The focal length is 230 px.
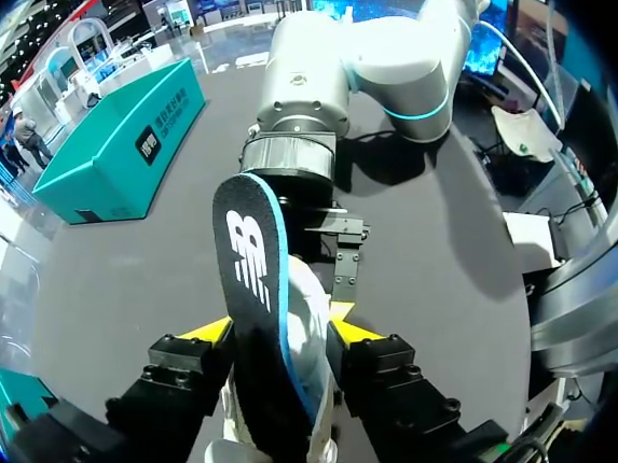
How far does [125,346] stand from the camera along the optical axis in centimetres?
20.5

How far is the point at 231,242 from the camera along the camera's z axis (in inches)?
4.89

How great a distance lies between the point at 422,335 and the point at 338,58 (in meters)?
0.316

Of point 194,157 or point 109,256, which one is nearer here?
point 109,256

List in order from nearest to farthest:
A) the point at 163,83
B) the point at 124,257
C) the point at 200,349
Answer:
1. the point at 200,349
2. the point at 124,257
3. the point at 163,83

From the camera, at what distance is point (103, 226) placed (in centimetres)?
30.5

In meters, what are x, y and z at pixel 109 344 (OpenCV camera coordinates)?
(-0.284, 0.162, 0.202)

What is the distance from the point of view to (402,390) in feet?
0.200

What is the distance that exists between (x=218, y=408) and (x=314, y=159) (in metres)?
0.262

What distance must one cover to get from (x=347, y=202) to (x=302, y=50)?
0.204 m

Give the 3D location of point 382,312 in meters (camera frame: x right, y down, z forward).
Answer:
(0.083, 0.089, 0.234)

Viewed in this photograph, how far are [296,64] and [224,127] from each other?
28.8cm

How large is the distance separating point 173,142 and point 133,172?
0.437ft

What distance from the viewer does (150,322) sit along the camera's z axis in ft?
0.741

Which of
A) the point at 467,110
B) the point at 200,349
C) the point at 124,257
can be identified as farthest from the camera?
the point at 467,110

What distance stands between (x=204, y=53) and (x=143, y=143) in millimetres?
4460

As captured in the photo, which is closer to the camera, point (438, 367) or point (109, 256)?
point (438, 367)

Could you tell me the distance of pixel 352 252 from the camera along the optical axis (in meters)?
0.196

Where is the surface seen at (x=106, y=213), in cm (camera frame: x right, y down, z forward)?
(-35.7, -3.6, 28.5)

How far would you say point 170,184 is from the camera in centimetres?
34.2

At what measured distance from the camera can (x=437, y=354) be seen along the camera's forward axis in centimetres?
20.4

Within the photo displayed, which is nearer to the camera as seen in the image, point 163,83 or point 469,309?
point 469,309

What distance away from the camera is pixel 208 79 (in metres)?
0.593
